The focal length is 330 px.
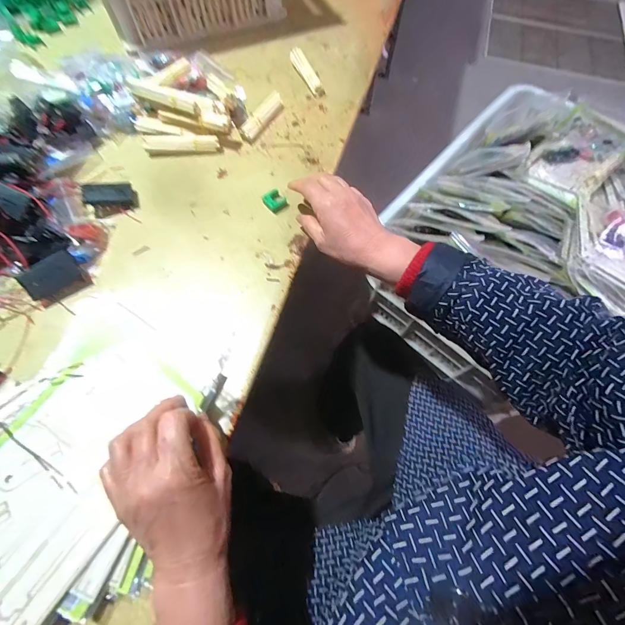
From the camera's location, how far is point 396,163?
1.659m

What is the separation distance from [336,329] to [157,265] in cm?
56.3

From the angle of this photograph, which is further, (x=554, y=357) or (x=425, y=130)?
(x=425, y=130)

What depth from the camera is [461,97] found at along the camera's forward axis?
1643 millimetres

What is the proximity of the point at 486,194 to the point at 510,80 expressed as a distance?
55.94 inches

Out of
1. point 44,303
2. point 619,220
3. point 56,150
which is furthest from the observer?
point 619,220

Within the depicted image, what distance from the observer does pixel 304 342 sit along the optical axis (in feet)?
2.950

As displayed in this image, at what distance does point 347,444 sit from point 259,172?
71.6 centimetres

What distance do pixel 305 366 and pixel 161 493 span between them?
0.673 m

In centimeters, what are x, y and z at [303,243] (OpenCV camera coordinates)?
(-1.1, -8.7, 42.0)

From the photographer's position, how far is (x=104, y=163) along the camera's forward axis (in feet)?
1.567

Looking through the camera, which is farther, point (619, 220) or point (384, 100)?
point (384, 100)

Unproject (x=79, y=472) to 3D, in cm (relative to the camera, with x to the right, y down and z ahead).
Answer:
(-20.2, 13.9, 28.9)

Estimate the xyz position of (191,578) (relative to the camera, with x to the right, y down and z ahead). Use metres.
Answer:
(-0.090, 0.196, 0.246)

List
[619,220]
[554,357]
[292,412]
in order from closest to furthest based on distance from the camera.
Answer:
[554,357], [619,220], [292,412]

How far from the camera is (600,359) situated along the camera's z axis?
27.6 centimetres

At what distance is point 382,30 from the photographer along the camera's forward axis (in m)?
0.621

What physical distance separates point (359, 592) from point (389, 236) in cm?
30.0

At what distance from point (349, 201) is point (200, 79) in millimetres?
380

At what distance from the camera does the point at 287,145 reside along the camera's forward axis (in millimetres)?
494

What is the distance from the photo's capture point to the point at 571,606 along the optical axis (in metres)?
0.151

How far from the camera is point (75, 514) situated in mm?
278

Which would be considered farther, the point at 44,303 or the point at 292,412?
the point at 292,412
